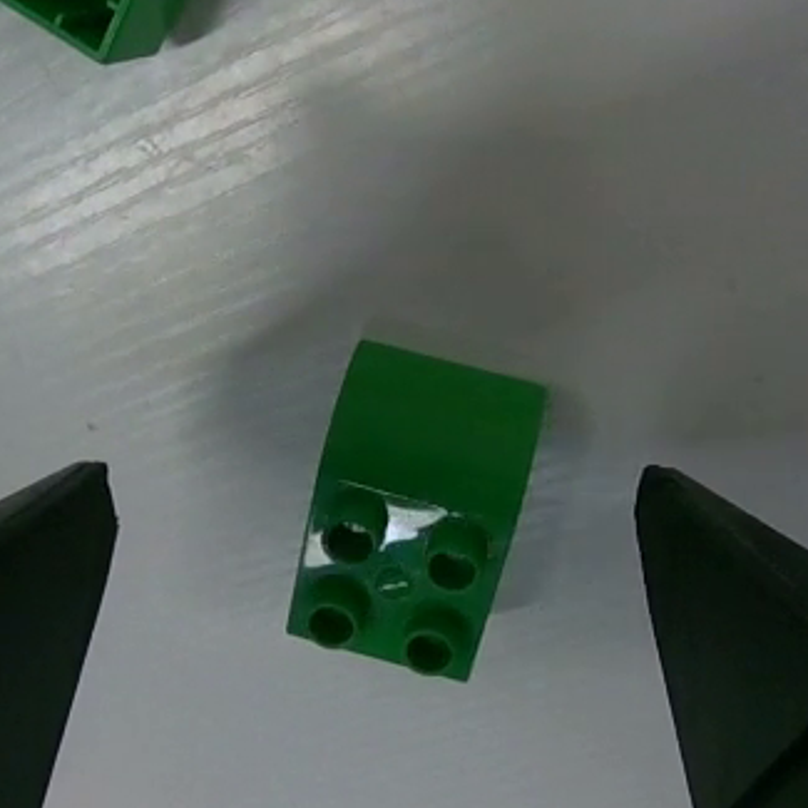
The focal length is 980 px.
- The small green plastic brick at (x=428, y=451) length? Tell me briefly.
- Tip to tip, the small green plastic brick at (x=428, y=451) measures about 50 mm.
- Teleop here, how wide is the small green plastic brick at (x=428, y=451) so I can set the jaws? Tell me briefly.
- Edge to edge, the small green plastic brick at (x=428, y=451) spans 31 mm.
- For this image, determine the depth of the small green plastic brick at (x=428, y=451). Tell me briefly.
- The small green plastic brick at (x=428, y=451) appears at a camera distance of 151 mm.
